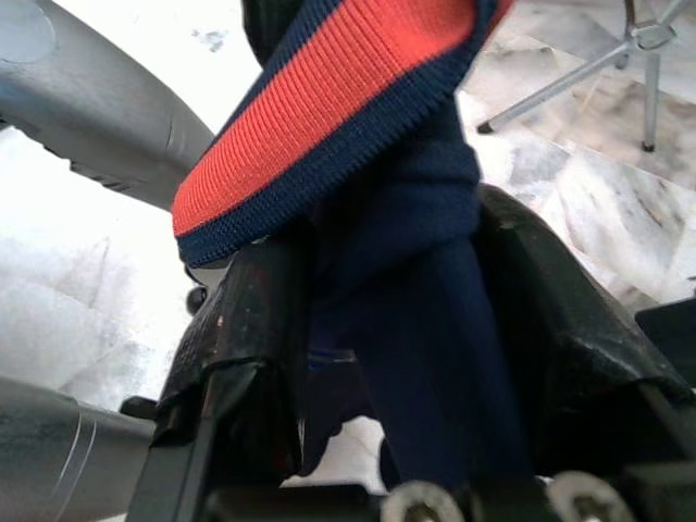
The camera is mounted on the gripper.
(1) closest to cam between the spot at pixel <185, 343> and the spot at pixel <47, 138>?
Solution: spot at pixel <185, 343>
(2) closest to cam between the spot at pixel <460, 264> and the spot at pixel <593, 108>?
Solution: spot at pixel <460, 264>
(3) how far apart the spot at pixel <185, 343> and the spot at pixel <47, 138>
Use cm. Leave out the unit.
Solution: 29.0
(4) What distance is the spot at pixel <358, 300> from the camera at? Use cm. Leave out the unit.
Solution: 8.3
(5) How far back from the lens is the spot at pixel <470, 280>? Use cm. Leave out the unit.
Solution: 6.7
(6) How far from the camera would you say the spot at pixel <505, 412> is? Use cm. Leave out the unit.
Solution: 6.3
